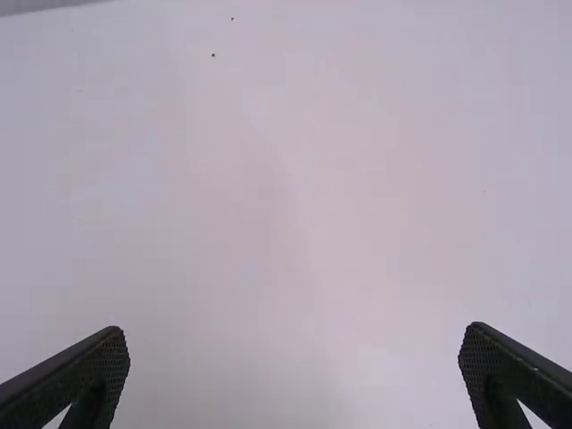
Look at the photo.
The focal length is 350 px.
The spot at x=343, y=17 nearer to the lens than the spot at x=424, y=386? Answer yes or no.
No
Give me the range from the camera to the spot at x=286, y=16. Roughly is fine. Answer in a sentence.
Along the camera's viewing axis, the spot at x=286, y=16 is 30 cm out.
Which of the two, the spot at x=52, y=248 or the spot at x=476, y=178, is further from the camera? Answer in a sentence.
For the spot at x=52, y=248 versus the spot at x=476, y=178, the deeper object is the spot at x=476, y=178.
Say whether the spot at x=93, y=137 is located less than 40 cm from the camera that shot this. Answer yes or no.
Yes
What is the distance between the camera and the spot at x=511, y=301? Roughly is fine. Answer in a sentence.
In camera coordinates, the spot at x=511, y=301 has a depth of 20 cm.
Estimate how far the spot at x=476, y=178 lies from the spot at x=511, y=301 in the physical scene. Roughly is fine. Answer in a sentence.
The real-world distance between the spot at x=511, y=301 and the spot at x=476, y=178 is approximately 9 cm.
